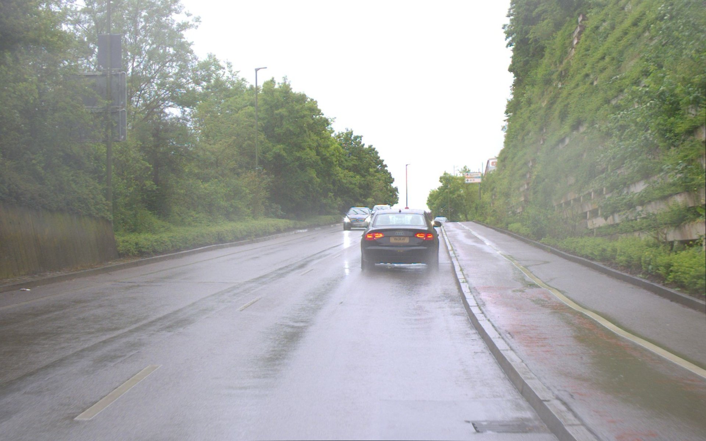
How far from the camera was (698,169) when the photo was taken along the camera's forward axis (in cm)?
2207

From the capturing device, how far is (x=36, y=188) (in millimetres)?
24609

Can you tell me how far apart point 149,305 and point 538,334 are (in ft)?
22.7

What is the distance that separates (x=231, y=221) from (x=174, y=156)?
315 inches

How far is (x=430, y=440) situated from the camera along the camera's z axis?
8.14 metres

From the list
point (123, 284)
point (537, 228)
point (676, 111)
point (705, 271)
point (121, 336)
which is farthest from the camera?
point (537, 228)

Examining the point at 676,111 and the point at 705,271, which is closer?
the point at 705,271

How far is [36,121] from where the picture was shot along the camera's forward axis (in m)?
26.4

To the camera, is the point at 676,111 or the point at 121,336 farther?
the point at 676,111

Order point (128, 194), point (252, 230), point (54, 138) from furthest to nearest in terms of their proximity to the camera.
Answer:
point (252, 230), point (128, 194), point (54, 138)

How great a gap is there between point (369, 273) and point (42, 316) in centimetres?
1122

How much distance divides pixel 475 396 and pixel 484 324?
5.83 meters

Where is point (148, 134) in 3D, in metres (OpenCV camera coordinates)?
(-6.13, -2.46, 38.24)

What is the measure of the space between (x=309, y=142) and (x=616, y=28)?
1126 inches

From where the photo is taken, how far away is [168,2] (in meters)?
40.8

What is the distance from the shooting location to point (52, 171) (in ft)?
85.0

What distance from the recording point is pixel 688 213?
22.6 m

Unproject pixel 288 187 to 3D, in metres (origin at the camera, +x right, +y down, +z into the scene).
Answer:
(-3.55, -1.58, 71.81)

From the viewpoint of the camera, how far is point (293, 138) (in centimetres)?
7114

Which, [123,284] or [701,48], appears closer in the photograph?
[123,284]

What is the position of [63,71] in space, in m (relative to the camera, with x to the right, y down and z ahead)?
(-6.29, -3.14, 27.58)

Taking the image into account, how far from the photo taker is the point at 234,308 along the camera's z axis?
59.5ft

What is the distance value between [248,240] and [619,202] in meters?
18.0
